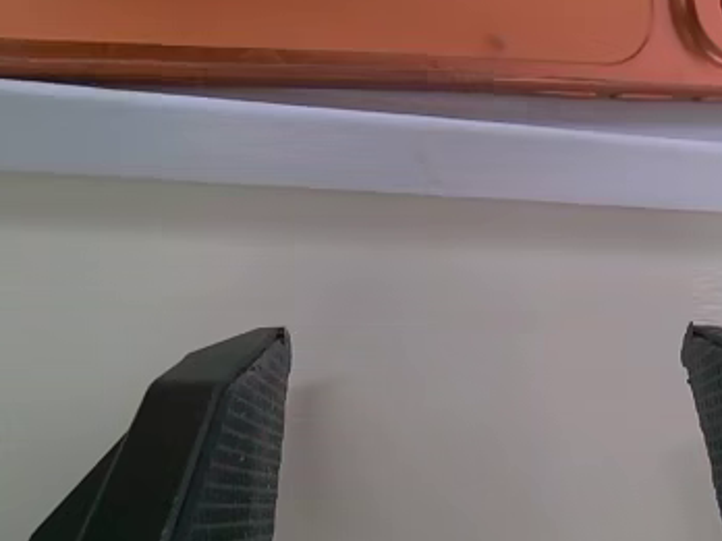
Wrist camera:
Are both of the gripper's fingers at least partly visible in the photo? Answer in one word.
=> Yes
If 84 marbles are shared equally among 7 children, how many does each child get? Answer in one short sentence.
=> Each child gets 12 marbles.
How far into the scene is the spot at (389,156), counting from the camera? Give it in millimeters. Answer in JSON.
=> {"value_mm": 122}
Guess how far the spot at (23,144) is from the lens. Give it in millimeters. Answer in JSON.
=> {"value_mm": 112}
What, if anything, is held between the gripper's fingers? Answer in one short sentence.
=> The gripper isn't holding anything.
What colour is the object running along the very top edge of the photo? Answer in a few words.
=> Orange, with a coppery look
